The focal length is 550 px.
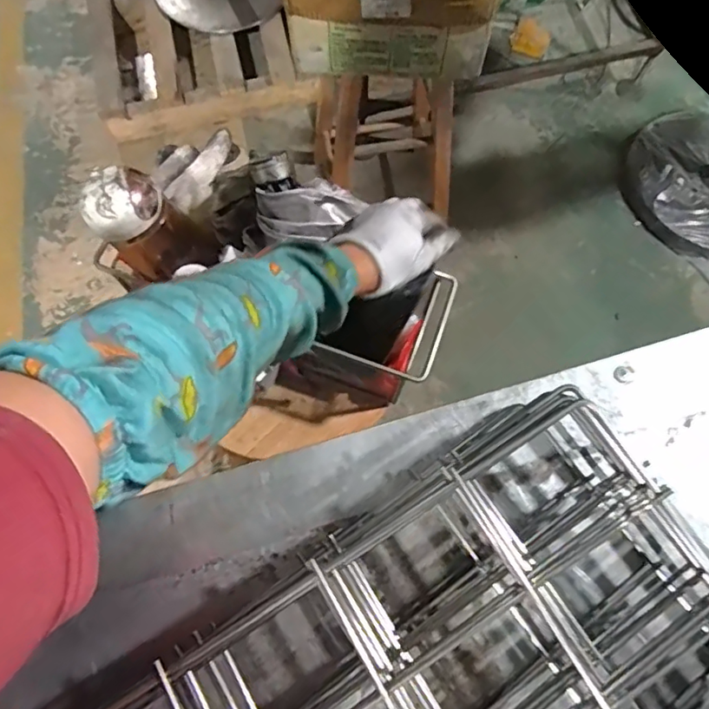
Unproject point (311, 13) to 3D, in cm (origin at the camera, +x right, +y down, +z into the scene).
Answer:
(-5.5, -44.1, 69.3)

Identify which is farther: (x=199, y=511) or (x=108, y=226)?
(x=108, y=226)

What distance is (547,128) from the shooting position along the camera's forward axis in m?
1.46

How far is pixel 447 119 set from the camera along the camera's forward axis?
1.02 meters

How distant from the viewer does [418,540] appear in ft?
1.02

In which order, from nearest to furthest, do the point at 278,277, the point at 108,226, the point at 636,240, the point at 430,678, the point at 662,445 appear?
the point at 430,678
the point at 662,445
the point at 278,277
the point at 108,226
the point at 636,240

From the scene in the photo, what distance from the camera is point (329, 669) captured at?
0.29 m

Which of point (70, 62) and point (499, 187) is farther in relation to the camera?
point (70, 62)

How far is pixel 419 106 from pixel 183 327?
1.12 meters

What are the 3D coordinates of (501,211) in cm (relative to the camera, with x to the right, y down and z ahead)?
(36.0, -35.3, 133.4)

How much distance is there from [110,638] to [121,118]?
4.574ft

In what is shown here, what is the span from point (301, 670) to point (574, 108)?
5.160 ft

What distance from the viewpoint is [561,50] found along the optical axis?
60.68 inches

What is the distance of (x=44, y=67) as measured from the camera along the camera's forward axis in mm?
1567

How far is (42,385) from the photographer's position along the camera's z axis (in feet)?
0.83

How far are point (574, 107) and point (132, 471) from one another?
1.57 metres

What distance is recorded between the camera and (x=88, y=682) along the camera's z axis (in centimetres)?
29.0

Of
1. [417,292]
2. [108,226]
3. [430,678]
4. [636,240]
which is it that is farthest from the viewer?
[636,240]

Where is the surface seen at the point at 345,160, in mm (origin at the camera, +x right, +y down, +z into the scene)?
(-17, -380, 1061)

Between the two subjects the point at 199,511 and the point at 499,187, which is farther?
the point at 499,187

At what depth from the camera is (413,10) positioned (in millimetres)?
671

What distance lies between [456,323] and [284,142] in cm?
72.8

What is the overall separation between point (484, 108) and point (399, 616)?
1450mm
